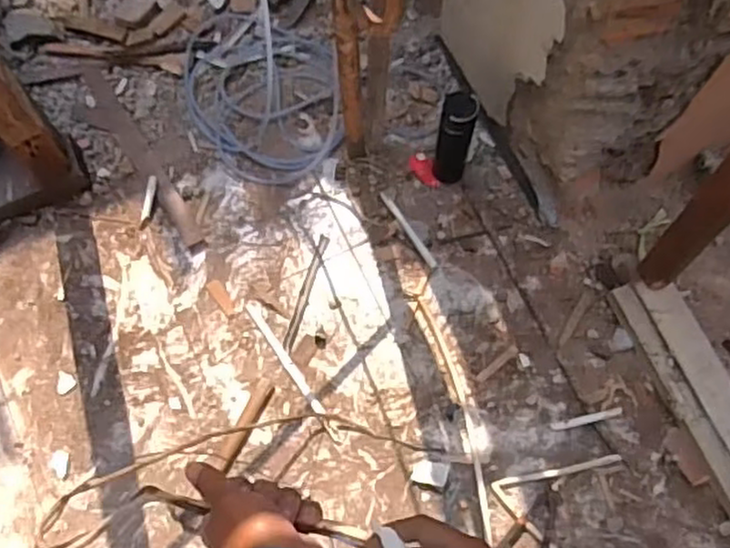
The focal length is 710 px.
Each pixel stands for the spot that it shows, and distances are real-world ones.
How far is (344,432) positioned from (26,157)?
83.4cm

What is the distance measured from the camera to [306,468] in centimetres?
135.7

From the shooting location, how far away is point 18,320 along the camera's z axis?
58.65 inches

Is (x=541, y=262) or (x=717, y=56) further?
(x=541, y=262)

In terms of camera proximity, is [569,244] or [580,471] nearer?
[580,471]

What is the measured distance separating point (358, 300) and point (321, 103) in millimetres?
466

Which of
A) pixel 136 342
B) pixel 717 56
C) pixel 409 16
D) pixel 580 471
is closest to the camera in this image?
pixel 717 56

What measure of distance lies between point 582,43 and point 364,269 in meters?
0.59

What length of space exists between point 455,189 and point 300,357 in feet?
1.59

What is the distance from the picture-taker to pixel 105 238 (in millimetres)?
1558

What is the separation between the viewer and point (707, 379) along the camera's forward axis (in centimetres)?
132.0

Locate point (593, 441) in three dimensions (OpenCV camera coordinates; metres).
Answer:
(0.444, 0.328, 1.347)

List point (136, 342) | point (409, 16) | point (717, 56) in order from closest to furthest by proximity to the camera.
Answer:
point (717, 56) < point (136, 342) < point (409, 16)

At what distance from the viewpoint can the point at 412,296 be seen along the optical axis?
146.9 cm

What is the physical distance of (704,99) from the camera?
1.48m

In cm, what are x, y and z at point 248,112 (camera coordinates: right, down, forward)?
(-25.7, -34.6, 164.0)

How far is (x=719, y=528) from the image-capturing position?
1285mm

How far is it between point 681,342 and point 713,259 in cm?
24.4

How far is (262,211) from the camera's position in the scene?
1.56 meters

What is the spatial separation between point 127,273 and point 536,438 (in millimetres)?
911

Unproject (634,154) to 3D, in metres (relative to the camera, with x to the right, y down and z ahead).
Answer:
(0.522, -0.221, 1.421)

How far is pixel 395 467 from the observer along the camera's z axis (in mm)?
1347

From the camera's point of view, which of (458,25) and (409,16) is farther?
(409,16)
